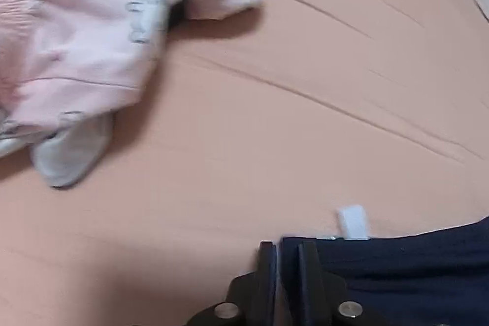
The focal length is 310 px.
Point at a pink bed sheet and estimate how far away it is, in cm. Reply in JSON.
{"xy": [372, 86], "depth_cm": 19.8}
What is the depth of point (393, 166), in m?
0.175
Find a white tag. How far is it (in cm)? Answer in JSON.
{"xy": [353, 220], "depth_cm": 14.6}
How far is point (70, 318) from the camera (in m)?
0.078
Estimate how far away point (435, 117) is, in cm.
22.2
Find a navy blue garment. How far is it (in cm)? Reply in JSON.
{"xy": [465, 277], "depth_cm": 16.9}
